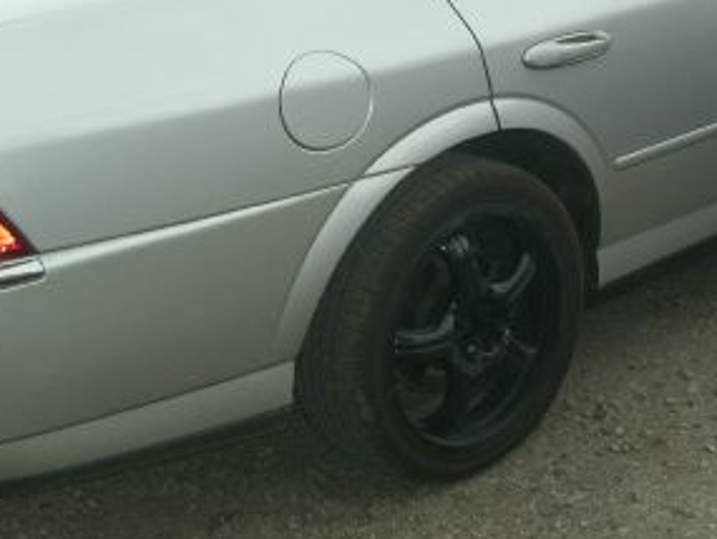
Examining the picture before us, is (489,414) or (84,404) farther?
(489,414)

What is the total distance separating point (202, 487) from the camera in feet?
10.3

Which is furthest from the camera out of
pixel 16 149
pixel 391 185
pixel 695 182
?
pixel 695 182

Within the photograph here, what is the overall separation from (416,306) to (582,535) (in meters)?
0.56

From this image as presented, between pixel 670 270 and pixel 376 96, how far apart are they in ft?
4.01

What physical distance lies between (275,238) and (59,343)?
0.42 meters

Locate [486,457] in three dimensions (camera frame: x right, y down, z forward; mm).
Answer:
(273, 396, 3058)

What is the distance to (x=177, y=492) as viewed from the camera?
3.12 m

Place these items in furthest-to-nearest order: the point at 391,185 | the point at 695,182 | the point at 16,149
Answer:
1. the point at 695,182
2. the point at 391,185
3. the point at 16,149

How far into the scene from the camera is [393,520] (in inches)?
117

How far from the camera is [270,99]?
8.10 feet

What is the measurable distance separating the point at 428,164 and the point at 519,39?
334mm

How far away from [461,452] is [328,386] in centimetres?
42

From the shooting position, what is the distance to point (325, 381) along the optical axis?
273 centimetres

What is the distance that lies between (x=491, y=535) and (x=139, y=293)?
0.94 m

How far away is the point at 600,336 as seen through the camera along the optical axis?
148 inches

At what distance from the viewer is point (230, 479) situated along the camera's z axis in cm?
316

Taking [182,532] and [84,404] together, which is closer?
[84,404]

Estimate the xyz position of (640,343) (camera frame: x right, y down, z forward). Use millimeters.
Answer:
(730, 192, 3699)

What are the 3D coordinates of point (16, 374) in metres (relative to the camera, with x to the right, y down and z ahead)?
(-0.55, 0.17, 2.32)

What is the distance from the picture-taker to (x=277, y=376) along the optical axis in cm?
265

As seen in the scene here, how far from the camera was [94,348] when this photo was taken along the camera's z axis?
238cm
